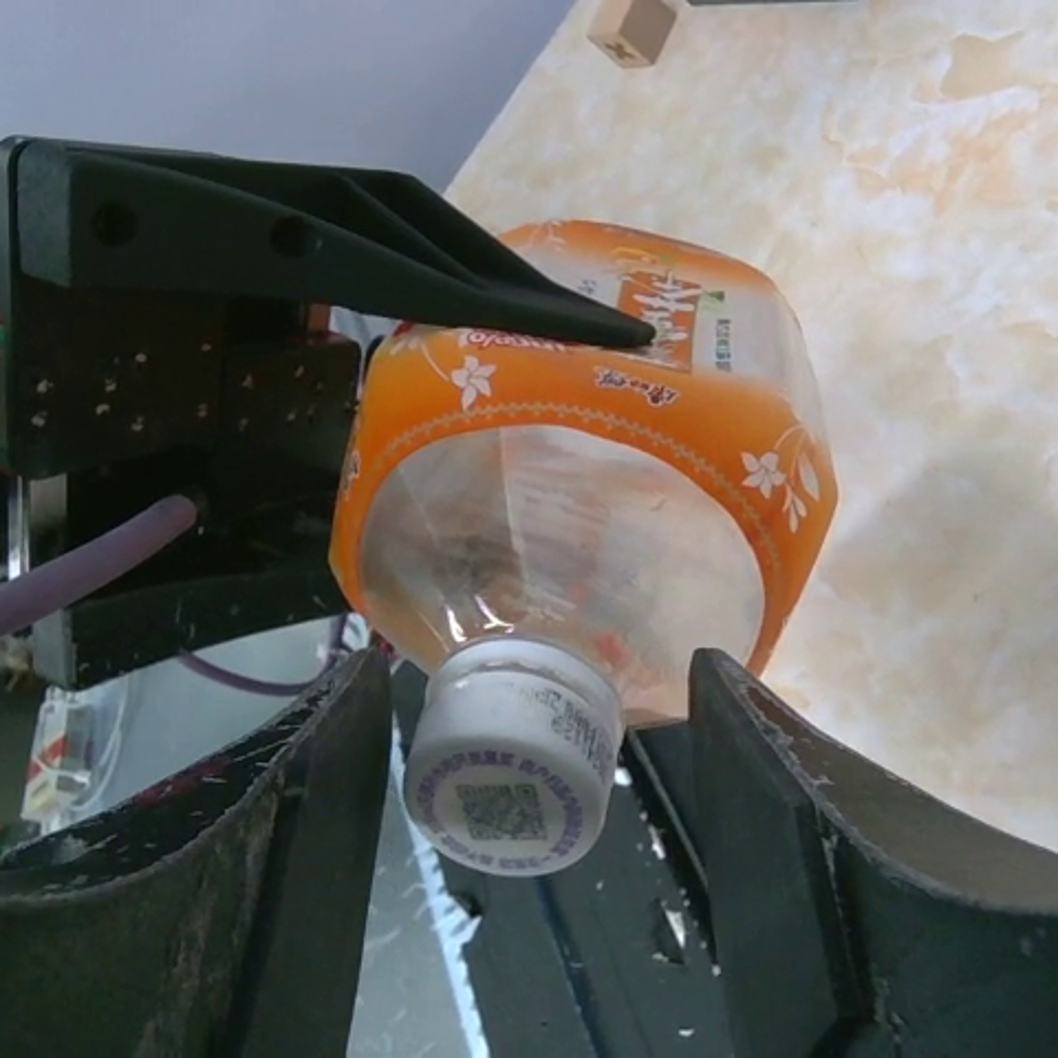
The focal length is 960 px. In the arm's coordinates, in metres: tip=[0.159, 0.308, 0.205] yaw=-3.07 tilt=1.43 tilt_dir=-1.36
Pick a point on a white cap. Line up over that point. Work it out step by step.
White cap: at (510, 761)
Spot straight below the gripper: (541, 666)
Error right in the image ≈ 0.007 m, ignoring height (the point only appears left of the landing spot because of the viewpoint)
Error up in the image ≈ -0.019 m
Image right, in the arm's axes = (cos(yaw), sin(yaw)) = (cos(-3.07), sin(-3.07)) = (-0.997, -0.072)
Image up, in the arm's axes = (-sin(yaw), cos(yaw)) = (0.072, -0.997)
Move = error right * image right + error up * image up = 0.007 * (-0.997, -0.072) + (-0.019) * (0.072, -0.997) = (-0.008, 0.018) m
Goal = tip + move = (0.159, 0.308) + (-0.008, 0.018) = (0.151, 0.326) m
Distance to move = sqrt((-0.008)^2 + 0.018^2) = 0.01970 m
Already lined up (within 0.02 m)? 0.01970 < 0.02, so yes
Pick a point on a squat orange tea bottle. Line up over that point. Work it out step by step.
Squat orange tea bottle: at (589, 497)
Spot straight below the gripper: (541, 666)
Error right in the image ≈ 0.004 m
Error up in the image ≈ 0.033 m
Image right, in the arm's axes = (cos(yaw), sin(yaw)) = (cos(-3.07), sin(-3.07)) = (-0.997, -0.072)
Image up, in the arm's axes = (-sin(yaw), cos(yaw)) = (0.072, -0.997)
Move = error right * image right + error up * image up = 0.004 * (-0.997, -0.072) + 0.033 * (0.072, -0.997) = (-0.002, -0.033) m
Goal = tip + move = (0.159, 0.308) + (-0.002, -0.033) = (0.157, 0.275) m
Distance to move = sqrt((-0.002)^2 + (-0.033)^2) = 0.033 m
Already lined up (within 0.02 m)? 0.033 >= 0.02, so no
